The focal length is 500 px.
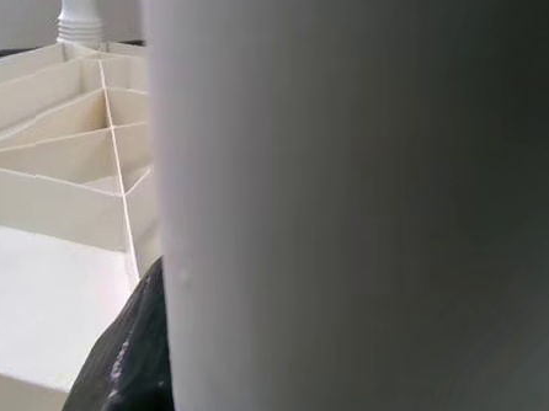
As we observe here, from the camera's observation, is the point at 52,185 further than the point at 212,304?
Yes

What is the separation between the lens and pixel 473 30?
0.131ft

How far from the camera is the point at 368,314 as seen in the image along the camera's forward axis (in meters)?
0.051

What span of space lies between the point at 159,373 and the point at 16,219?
222 mm

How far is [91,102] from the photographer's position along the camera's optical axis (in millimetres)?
347

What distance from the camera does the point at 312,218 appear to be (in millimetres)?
48

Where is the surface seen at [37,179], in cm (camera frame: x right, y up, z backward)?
(-11.4, 1.3, -23.5)

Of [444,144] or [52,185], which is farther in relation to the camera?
[52,185]

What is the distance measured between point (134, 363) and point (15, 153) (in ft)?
0.758

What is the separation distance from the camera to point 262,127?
0.047m

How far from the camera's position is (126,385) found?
0.201ft

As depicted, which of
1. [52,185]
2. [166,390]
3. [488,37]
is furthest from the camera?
[52,185]

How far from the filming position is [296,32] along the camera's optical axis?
4.3cm

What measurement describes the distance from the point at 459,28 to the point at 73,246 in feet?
0.787

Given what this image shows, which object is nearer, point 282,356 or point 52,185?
point 282,356

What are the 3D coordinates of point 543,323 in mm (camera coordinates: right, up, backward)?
(28, -12, -51)

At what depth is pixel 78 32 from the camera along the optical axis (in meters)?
0.479

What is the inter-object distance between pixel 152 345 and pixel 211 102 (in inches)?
1.37

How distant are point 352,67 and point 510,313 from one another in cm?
3.0

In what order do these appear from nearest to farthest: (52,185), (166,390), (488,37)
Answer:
(488,37) → (166,390) → (52,185)

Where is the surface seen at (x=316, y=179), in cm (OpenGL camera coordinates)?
(0.4, 0.3, -4.7)

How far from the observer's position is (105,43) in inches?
19.16

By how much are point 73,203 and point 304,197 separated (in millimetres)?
214
